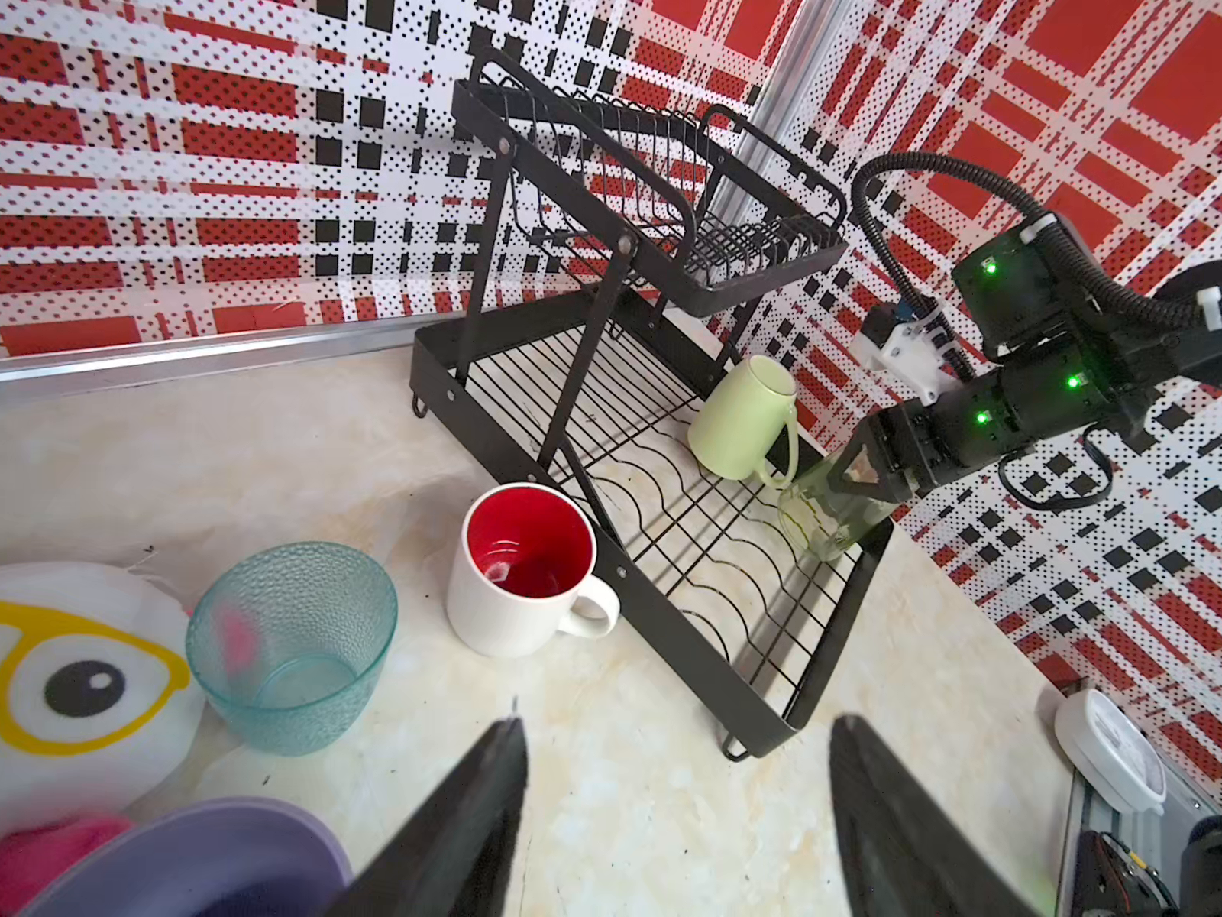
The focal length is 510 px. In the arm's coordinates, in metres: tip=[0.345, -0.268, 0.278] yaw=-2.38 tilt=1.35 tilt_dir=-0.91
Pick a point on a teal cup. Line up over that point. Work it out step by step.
Teal cup: pixel (291, 643)
Where the gripper would land: below the picture
Error right in the picture ~ -0.135 m
Error up in the picture ~ 0.116 m
Picture right, in the arm's axes = (cos(yaw), sin(yaw)) = (cos(-2.38), sin(-2.38)) = (-0.724, -0.690)
Picture up, in the arm's axes = (-sin(yaw), cos(yaw)) = (0.690, -0.724)
Move = error right * picture right + error up * picture up = -0.135 * (-0.724, -0.690) + 0.116 * (0.690, -0.724) = (0.178, 0.009) m
Target = tip + move = (0.345, -0.268) + (0.178, 0.009) = (0.523, -0.259) m
Distance to move = sqrt(0.178**2 + 0.009**2) = 0.178 m
Lined up already (within 0.02 m)? 0.178 >= 0.02, so no
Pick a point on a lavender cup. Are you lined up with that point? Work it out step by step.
Lavender cup: pixel (195, 866)
Where the gripper would land: below the picture
Error right in the picture ~ -0.107 m
Error up in the picture ~ 0.008 m
Picture right, in the arm's axes = (cos(yaw), sin(yaw)) = (cos(-2.38), sin(-2.38)) = (-0.724, -0.690)
Picture up, in the arm's axes = (-sin(yaw), cos(yaw)) = (0.690, -0.724)
Move = error right * picture right + error up * picture up = -0.107 * (-0.724, -0.690) + 0.008 * (0.690, -0.724) = (0.083, 0.068) m
Target = tip + move = (0.345, -0.268) + (0.083, 0.068) = (0.428, -0.200) m
Distance to move = sqrt(0.083**2 + 0.068**2) = 0.107 m
Lined up (within 0.02 m)? 0.107 >= 0.02, so no
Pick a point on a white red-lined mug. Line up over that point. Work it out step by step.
White red-lined mug: pixel (524, 571)
Where the gripper would land: below the picture
Error right in the picture ~ -0.019 m
Error up in the picture ~ 0.200 m
Picture right, in the arm's axes = (cos(yaw), sin(yaw)) = (cos(-2.38), sin(-2.38)) = (-0.724, -0.690)
Picture up, in the arm's axes = (-sin(yaw), cos(yaw)) = (0.690, -0.724)
Move = error right * picture right + error up * picture up = -0.019 * (-0.724, -0.690) + 0.200 * (0.690, -0.724) = (0.152, -0.132) m
Target = tip + move = (0.345, -0.268) + (0.152, -0.132) = (0.497, -0.400) m
Distance to move = sqrt(0.152**2 + (-0.132)**2) = 0.201 m
Lined up already (within 0.02 m)? 0.201 >= 0.02, so no
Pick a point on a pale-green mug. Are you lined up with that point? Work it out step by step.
Pale-green mug: pixel (740, 421)
Where the gripper would land: below the picture
Error right in the picture ~ 0.141 m
Error up in the picture ~ 0.359 m
Picture right, in the arm's axes = (cos(yaw), sin(yaw)) = (cos(-2.38), sin(-2.38)) = (-0.724, -0.690)
Picture up, in the arm's axes = (-sin(yaw), cos(yaw)) = (0.690, -0.724)
Move = error right * picture right + error up * picture up = 0.141 * (-0.724, -0.690) + 0.359 * (0.690, -0.724) = (0.146, -0.357) m
Target = tip + move = (0.345, -0.268) + (0.146, -0.357) = (0.491, -0.625) m
Distance to move = sqrt(0.146**2 + (-0.357)**2) = 0.386 m
Lined up (within 0.02 m)? 0.386 >= 0.02, so no
